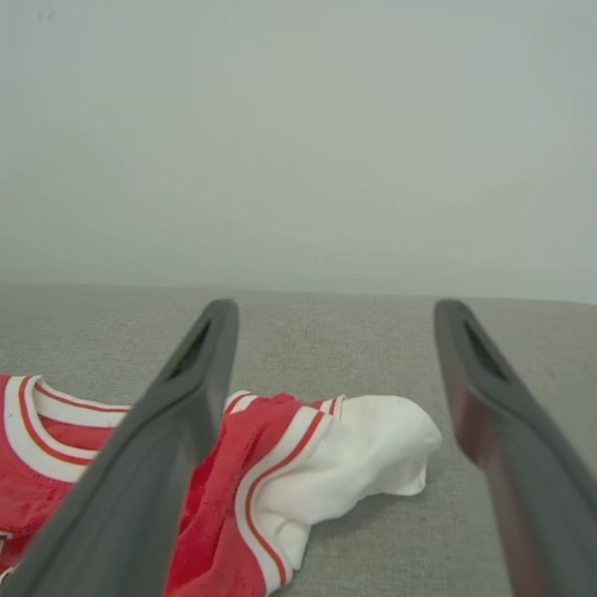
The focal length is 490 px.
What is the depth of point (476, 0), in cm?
51.6
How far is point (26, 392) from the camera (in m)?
0.306
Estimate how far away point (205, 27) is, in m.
0.534
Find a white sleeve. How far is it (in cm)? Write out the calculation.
Pixel: (378, 443)
Opposite edges: (265, 518), (429, 417)
Size in the image = √((429 - 265)² + (518 - 417)²) = 193 px
Real size ≈ 9.4 cm
Distance from the camera = focal length × real size / size in the image = 490 × 9.4 / 193 = 23.9 cm
